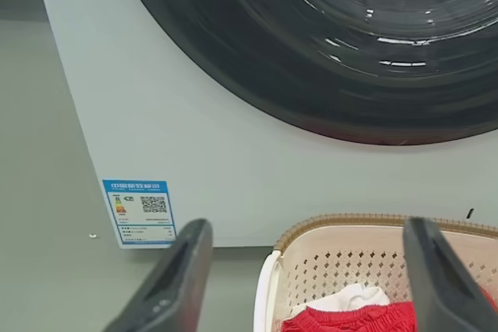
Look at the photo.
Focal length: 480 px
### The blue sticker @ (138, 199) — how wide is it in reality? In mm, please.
73mm.

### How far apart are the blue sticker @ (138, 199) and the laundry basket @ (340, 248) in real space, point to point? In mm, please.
236mm.

